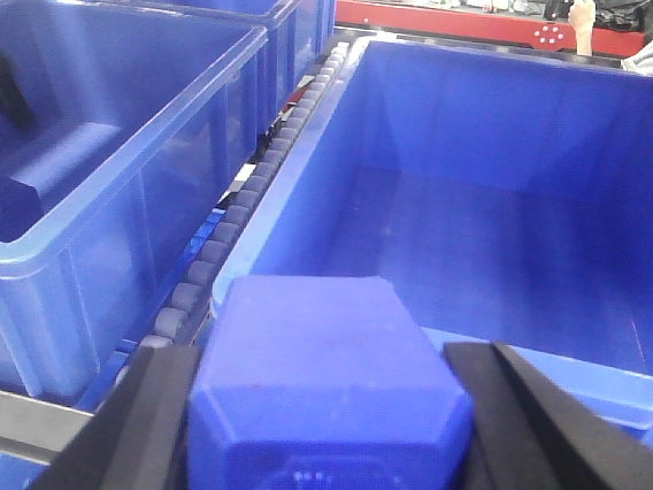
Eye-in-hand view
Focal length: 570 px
Can you tell how far point (500, 268) is from the camera? Give it in millimetres. Leave out the unit. -> 606
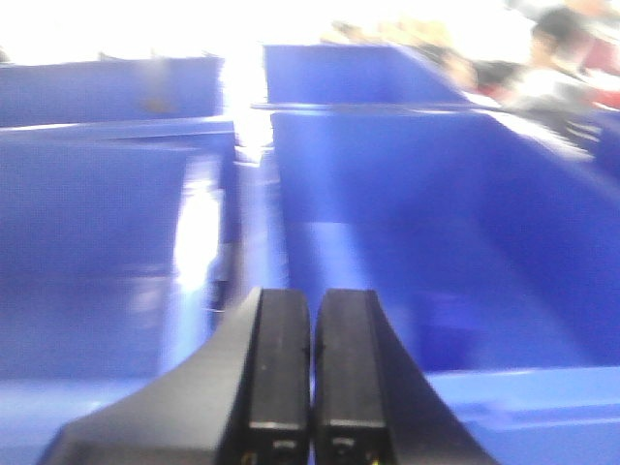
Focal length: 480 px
Can you tell how far point (287, 352) is from the camera? Give it in millimetres. Leave out the unit. -> 96
